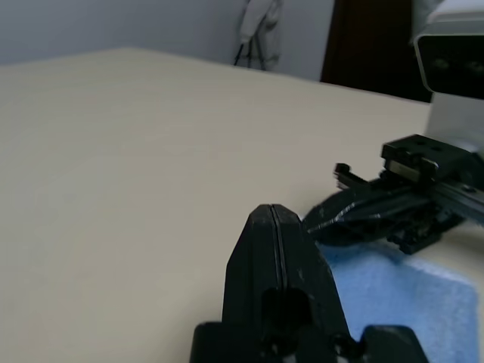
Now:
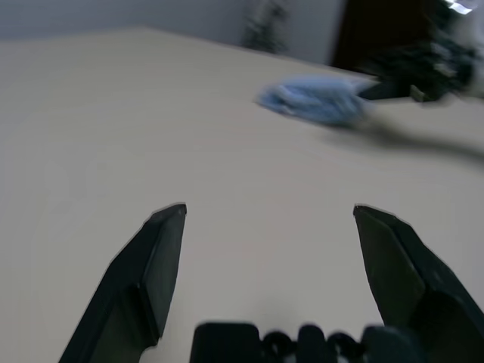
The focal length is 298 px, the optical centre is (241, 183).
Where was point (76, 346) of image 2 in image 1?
on the gripper
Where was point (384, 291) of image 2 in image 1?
on the gripper
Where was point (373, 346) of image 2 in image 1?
on the gripper
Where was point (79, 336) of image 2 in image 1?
on the gripper
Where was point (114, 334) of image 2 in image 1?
on the gripper
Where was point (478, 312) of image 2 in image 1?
on the gripper
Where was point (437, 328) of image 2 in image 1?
on the gripper
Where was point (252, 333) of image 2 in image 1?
on the gripper
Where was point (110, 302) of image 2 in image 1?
on the gripper
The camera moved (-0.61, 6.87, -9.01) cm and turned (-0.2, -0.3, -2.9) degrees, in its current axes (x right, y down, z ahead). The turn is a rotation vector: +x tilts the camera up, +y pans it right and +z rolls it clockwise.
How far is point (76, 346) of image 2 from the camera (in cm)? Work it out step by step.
Match in image 1: it moves with the camera, so can't triangulate
Depth ≈ 5.9 cm
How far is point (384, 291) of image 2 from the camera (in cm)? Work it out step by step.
Match in image 1: it moves with the camera, so can't triangulate
Depth ≈ 9.2 cm
